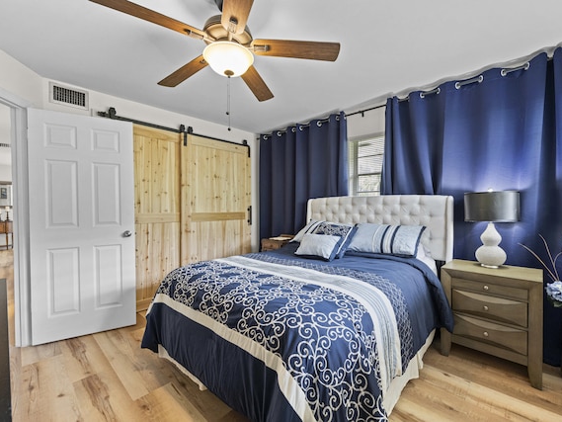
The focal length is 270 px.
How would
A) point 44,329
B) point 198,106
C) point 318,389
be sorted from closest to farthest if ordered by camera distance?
point 318,389, point 44,329, point 198,106

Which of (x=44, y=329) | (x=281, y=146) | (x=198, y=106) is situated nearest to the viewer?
(x=44, y=329)

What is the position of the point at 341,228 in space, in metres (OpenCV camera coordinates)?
(0.60, 0.18, 2.66)

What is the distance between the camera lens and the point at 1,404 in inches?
19.2

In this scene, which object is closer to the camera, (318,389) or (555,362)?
(318,389)

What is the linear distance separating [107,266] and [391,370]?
2.73 metres

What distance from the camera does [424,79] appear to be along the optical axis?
2533 mm

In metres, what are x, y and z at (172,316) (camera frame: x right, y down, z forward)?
(-0.73, 0.72, 1.86)

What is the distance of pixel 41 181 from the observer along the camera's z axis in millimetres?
2504

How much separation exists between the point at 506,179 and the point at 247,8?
7.81 ft

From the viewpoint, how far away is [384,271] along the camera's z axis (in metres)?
1.90

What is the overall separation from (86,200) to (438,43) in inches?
132

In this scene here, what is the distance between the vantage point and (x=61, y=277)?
2590 mm

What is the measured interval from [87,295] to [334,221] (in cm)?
270

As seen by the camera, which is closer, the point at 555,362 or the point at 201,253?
the point at 555,362

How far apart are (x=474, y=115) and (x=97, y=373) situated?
3781mm

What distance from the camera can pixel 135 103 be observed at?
3.25 m

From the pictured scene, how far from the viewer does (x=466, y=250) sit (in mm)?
2448

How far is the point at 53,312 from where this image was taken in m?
2.56

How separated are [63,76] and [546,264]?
4528mm

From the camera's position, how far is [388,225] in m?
2.61

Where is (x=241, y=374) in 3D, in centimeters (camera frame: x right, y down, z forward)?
(-19, 81, 135)
